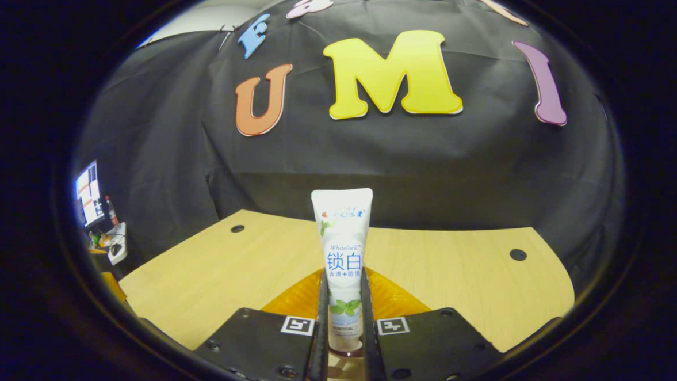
Is the spot at (201,212) or the spot at (246,102) the nearer one? The spot at (246,102)
Depth to the spot at (348,217), please. 13.5 cm
Estimate the distance between the camera and the spot at (427,240). 40.8 cm
distance from camera to the spot at (462,294)? 21.5 cm
Check whether the spot at (218,190) lies at a greater depth than the spot at (248,251). Yes
Distance, the spot at (348,217) to the spot at (248,251)? 39.8 cm
